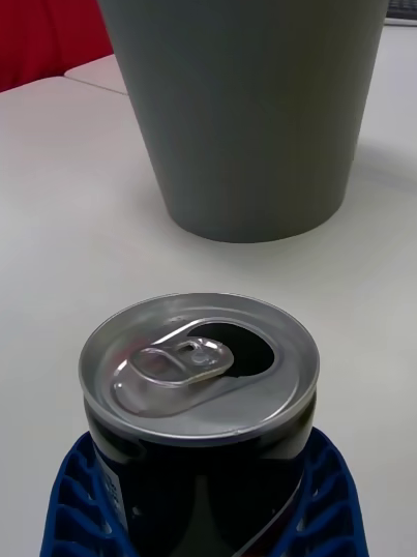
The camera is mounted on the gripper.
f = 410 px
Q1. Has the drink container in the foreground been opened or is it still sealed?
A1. It has been opened.

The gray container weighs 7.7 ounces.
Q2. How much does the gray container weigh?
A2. The gray container weighs 7.7 ounces.

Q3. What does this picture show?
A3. A dark drink can with a silver top sits between blue gripper fingers on a white table, with a gray tapered container behind it and something red in the background.

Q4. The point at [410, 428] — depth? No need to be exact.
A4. 7 inches.

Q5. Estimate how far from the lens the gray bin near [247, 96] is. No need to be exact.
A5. I'd say 9 inches.

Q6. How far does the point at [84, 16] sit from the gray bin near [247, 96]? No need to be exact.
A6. roughly 29 inches

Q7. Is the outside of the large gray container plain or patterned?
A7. Its outside is plain, with no visible pattern.

